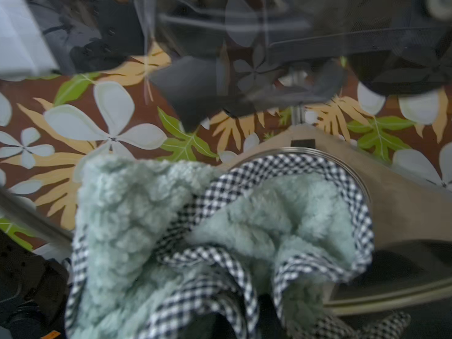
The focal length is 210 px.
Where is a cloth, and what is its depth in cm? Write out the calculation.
Position in the image: (144, 250)
Opposite edges: (73, 254), (371, 253)
Size in the image = sqrt((371 - 73)^2 + (254 - 253)^2) = 298 px
Real size ≈ 9.1 cm
Depth = focal length * real size / size in the image = 210 * 9.1 / 298 = 6.4 cm
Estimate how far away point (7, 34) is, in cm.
14.6
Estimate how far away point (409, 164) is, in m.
0.51
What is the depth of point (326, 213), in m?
0.07
